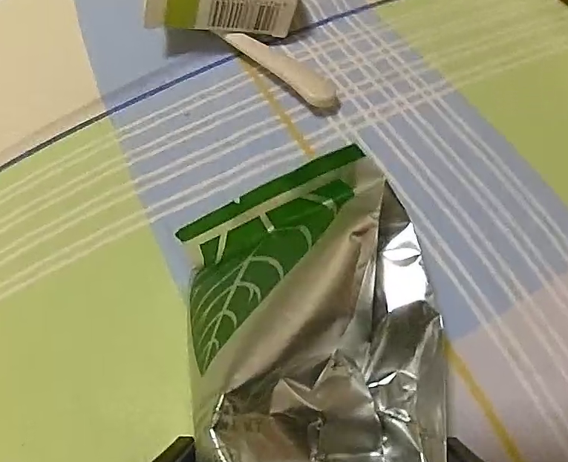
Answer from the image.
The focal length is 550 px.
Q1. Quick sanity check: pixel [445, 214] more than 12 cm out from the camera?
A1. yes

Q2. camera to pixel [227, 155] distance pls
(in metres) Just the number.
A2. 0.228

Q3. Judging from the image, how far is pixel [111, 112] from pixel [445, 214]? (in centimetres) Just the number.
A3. 15.8

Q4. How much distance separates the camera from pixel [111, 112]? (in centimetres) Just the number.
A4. 25.1

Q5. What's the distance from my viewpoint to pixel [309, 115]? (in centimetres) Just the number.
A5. 23.5

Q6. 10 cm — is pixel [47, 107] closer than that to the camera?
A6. no

